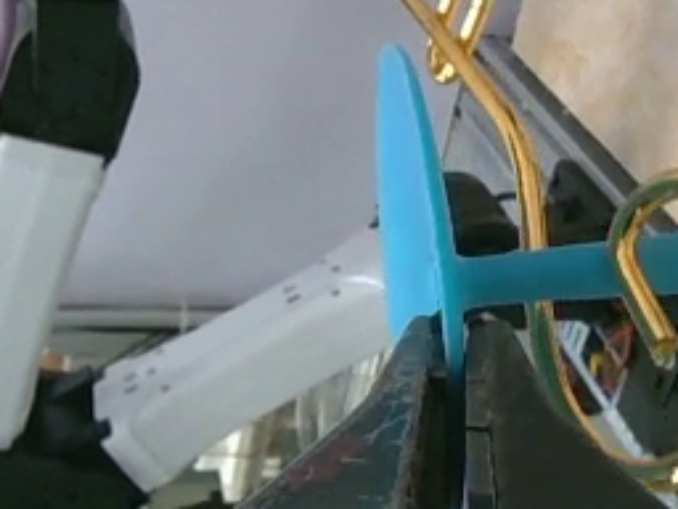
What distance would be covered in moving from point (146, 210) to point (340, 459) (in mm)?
851

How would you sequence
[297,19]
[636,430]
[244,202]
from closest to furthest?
[636,430] → [297,19] → [244,202]

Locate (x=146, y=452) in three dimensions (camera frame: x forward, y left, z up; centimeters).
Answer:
(61.1, 10.5, -10.9)

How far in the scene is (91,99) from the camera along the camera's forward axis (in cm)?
49.7

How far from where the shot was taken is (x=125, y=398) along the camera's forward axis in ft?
2.001

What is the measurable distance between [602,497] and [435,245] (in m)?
0.065

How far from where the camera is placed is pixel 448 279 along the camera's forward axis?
137 millimetres

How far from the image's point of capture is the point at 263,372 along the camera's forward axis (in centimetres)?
60.8

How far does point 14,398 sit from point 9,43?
19.7 cm

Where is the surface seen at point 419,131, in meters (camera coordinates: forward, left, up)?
(0.149, -0.012, 0.018)

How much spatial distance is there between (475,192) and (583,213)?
10.8 cm

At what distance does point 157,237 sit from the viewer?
939 mm

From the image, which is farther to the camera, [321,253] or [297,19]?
[321,253]

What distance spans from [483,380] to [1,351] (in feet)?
1.594

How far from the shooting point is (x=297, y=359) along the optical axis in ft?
1.998

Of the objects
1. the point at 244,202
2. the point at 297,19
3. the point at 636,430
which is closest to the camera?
the point at 636,430

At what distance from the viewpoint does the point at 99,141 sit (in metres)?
0.511

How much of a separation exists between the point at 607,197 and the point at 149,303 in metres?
0.464

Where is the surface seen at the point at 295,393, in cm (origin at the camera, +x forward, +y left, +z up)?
(62.1, 2.3, -8.0)

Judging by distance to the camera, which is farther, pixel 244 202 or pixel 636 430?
pixel 244 202

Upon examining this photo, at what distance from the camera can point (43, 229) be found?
1.734 ft

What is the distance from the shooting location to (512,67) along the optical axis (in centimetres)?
82.6
